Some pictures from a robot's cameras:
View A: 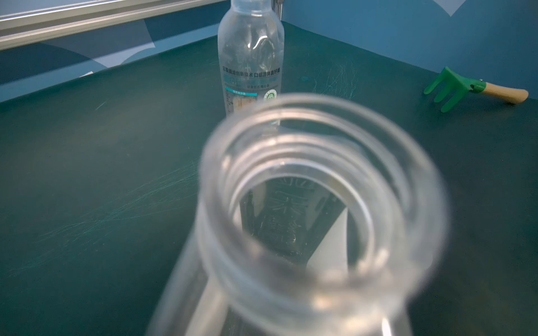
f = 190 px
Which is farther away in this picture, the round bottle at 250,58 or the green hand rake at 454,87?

The green hand rake.

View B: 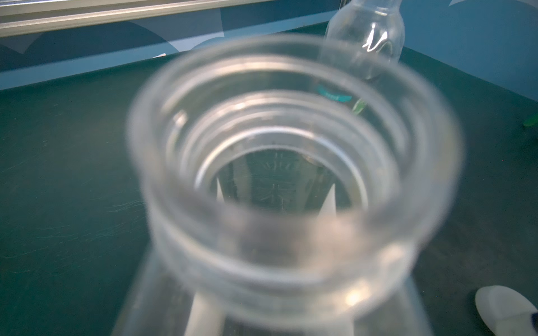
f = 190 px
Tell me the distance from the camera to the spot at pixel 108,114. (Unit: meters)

~0.255 meters.

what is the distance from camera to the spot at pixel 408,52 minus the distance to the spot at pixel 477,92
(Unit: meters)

~0.079 meters.

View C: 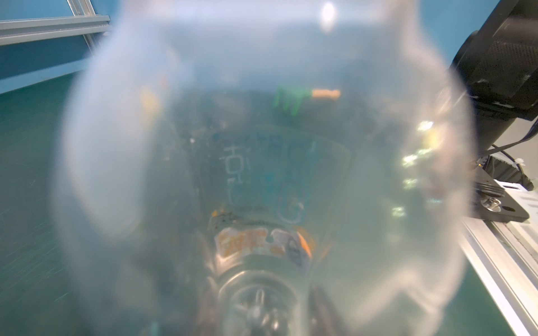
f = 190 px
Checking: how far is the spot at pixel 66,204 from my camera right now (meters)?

~0.166 meters.

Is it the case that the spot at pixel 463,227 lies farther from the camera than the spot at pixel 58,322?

Yes.

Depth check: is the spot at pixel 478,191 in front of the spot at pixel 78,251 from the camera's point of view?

No.

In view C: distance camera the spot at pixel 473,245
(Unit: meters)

~0.169 meters.

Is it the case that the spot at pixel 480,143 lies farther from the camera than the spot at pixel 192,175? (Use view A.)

Yes.

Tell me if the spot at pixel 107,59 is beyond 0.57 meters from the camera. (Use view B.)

No.

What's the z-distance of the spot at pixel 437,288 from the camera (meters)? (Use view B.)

~0.155 meters.

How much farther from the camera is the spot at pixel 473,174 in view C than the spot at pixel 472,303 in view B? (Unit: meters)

0.068 meters.

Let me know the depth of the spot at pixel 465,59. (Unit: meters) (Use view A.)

~0.406 meters.

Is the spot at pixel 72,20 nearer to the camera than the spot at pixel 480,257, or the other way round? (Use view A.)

The spot at pixel 480,257.

